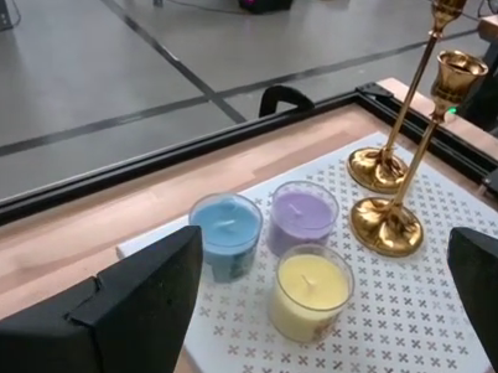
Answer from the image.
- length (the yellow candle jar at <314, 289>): 0.06 m.
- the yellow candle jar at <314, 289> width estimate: 0.04 m.
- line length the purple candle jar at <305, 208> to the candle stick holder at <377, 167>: 0.13 m.
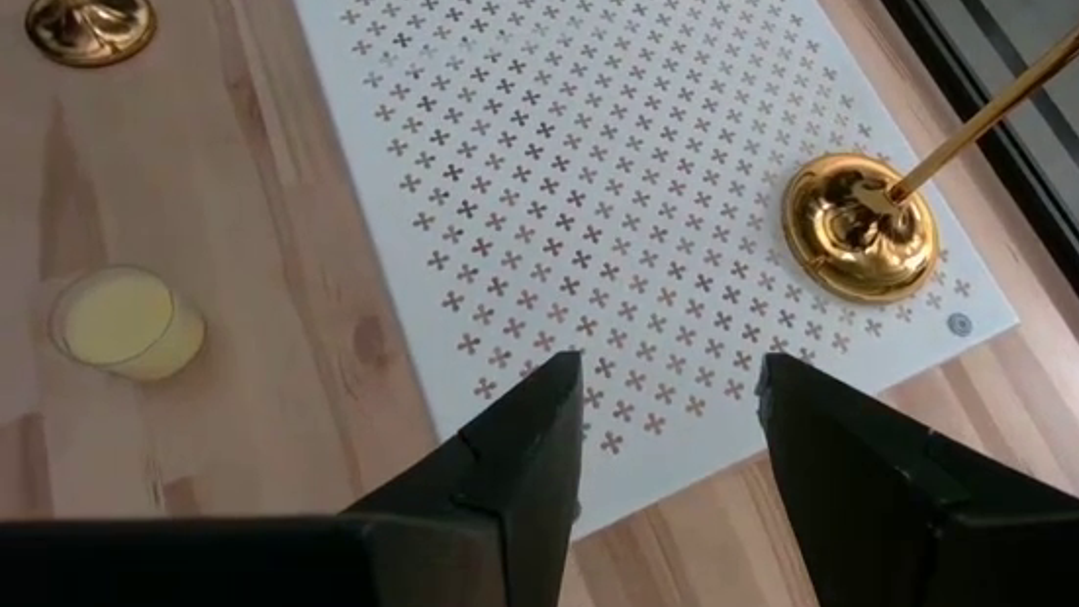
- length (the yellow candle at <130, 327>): 0.08 m.
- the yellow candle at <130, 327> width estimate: 0.05 m.
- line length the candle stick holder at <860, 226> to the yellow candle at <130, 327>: 0.34 m.
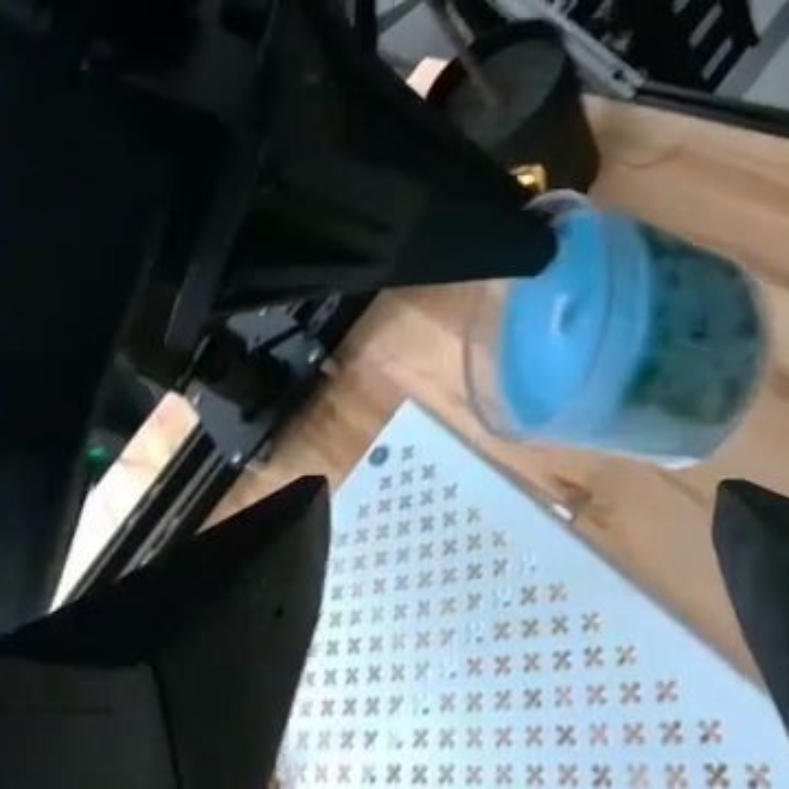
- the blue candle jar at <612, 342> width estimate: 0.06 m.
